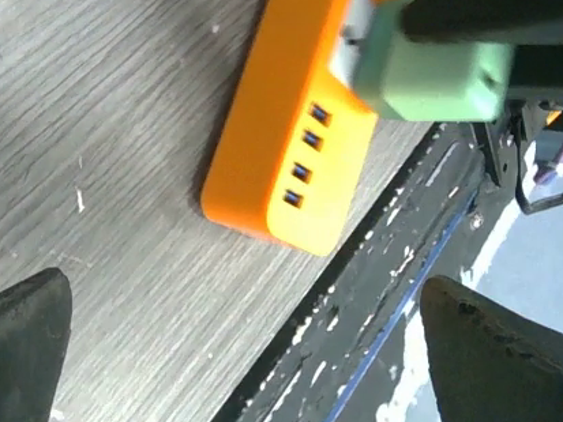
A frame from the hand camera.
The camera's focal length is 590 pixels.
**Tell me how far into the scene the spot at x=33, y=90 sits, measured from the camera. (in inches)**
6.5 in.

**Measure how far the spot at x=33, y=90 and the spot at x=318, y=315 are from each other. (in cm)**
17.3 cm.

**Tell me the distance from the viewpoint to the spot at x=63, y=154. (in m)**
0.176 m.

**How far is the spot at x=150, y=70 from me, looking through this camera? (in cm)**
19.3 cm.

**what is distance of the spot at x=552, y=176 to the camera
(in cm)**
47.9 cm.

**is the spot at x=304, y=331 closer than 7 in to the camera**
No.

